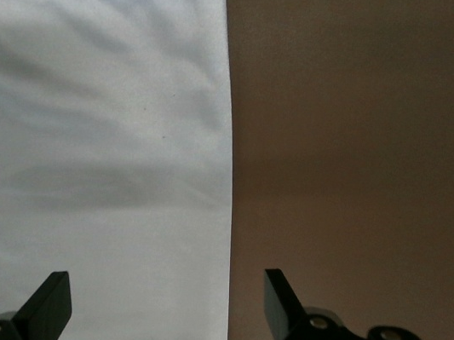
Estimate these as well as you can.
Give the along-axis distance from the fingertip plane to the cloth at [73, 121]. Approximately 7.7 cm.
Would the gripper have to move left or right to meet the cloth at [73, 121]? Left.
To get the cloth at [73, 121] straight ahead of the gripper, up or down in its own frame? Up.
